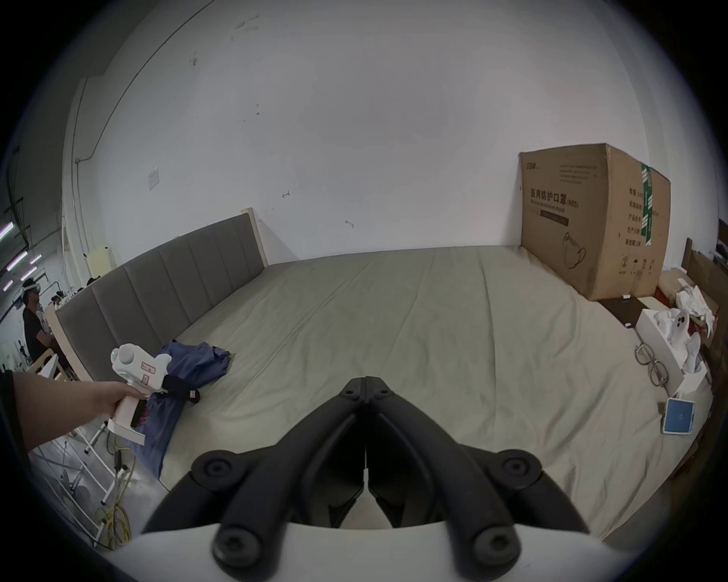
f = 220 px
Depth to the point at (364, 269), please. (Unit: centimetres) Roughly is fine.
About 91 cm
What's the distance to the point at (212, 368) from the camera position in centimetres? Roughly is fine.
About 44 cm
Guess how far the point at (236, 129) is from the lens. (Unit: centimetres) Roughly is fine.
About 91 cm
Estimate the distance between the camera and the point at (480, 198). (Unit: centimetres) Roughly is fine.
About 91 cm
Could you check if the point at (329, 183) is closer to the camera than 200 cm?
Yep
